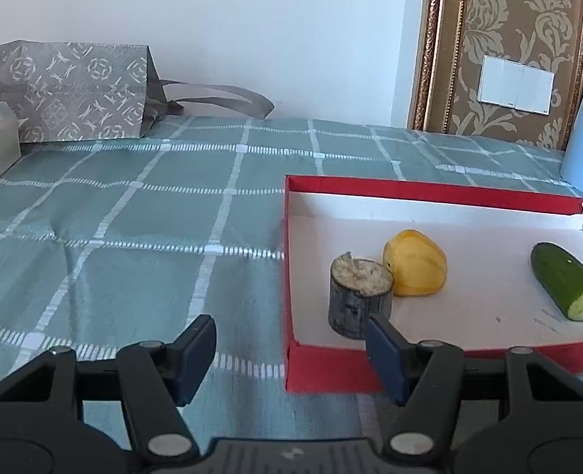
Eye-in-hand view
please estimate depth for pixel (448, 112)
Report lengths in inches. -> 27.3 inches.
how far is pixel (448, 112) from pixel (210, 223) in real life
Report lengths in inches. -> 21.9 inches.
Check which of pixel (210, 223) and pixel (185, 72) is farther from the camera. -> Pixel (185, 72).
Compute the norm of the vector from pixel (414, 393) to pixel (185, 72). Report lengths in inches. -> 30.2 inches.
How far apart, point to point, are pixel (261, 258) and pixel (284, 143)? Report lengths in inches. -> 10.0 inches.
